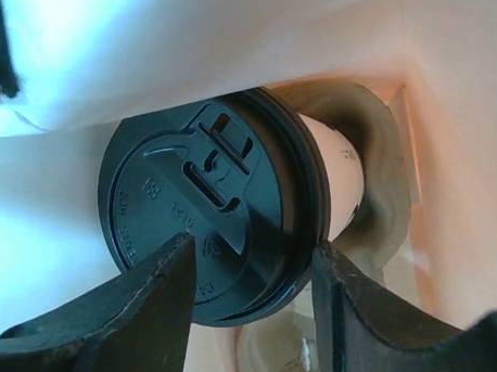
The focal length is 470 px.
Q1. distance from fingertips to the round black lid?
A1. 34 millimeters

